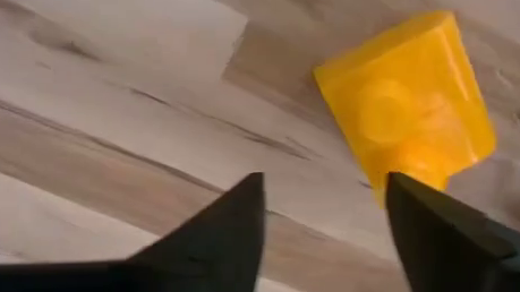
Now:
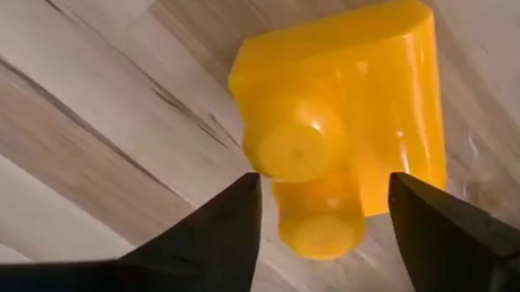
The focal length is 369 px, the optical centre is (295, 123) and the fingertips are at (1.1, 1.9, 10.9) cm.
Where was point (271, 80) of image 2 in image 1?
[348, 82]
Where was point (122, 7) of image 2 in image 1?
[201, 82]
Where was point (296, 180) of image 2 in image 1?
[390, 141]
